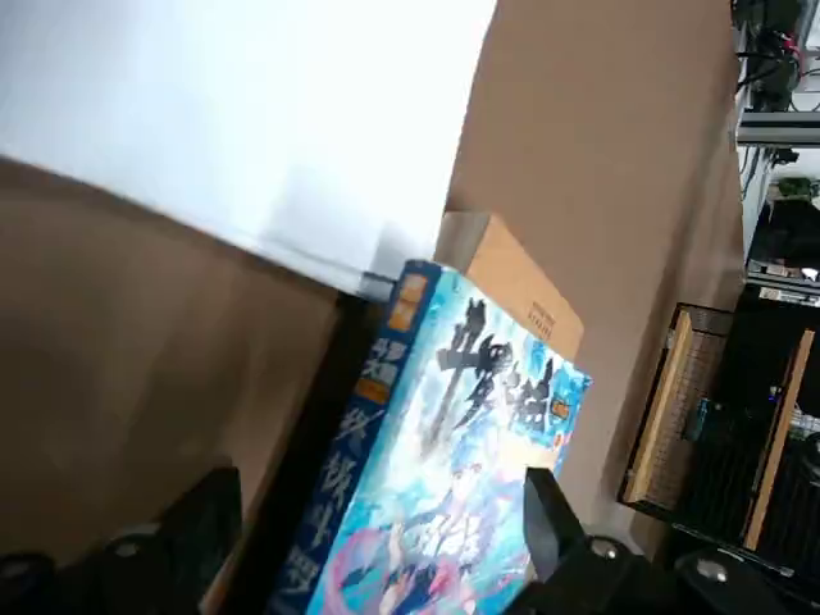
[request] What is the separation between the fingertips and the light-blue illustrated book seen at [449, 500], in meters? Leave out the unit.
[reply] 0.035
